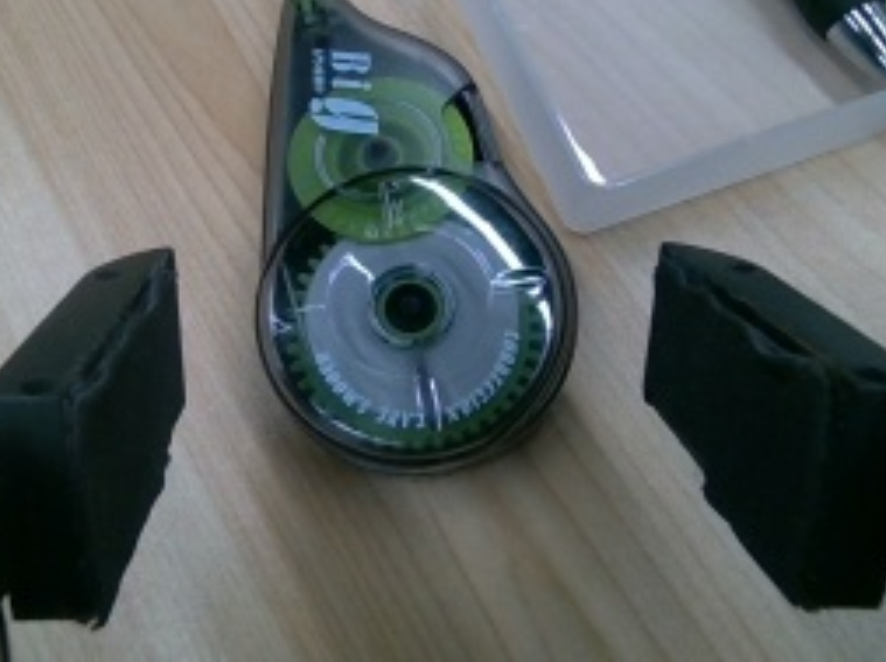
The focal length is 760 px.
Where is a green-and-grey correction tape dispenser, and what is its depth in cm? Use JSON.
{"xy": [418, 285], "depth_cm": 11.7}
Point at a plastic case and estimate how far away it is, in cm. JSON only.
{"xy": [677, 89], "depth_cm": 14.1}
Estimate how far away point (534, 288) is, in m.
0.12
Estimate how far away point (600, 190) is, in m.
0.13
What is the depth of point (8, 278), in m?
0.14
